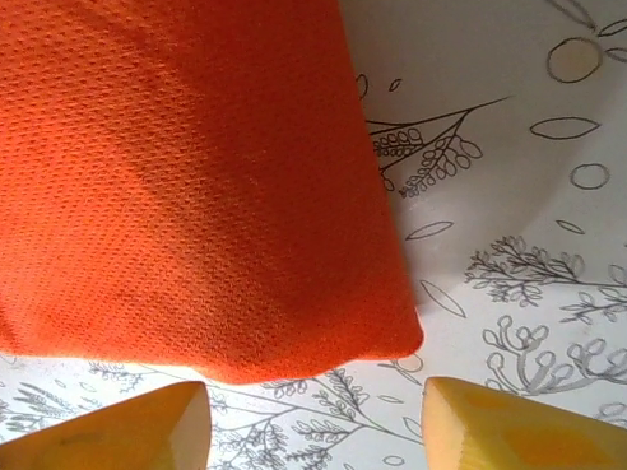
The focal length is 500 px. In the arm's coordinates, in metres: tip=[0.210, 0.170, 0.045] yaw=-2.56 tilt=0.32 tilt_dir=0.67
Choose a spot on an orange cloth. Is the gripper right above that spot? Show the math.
Orange cloth: at (138, 173)
Spot straight below the gripper: (335, 357)
Gap right in the image ≈ -0.030 m
Gap up in the image ≈ 0.044 m
Image right, in the arm's axes = (cos(yaw), sin(yaw)) = (cos(-2.56), sin(-2.56)) = (-0.836, -0.549)
Image up, in the arm's axes = (-sin(yaw), cos(yaw)) = (0.549, -0.836)
Move = gap right × image right + gap up × image up = -0.030 × (-0.836, -0.549) + 0.044 × (0.549, -0.836) = (0.049, -0.020) m
New position = tip + move = (0.210, 0.170) + (0.049, -0.020) = (0.259, 0.150) m
Distance to move = √(0.049² + (-0.020)²) = 0.053 m
Lined up (within 0.02 m)? 0.053 ≥ 0.02, so no
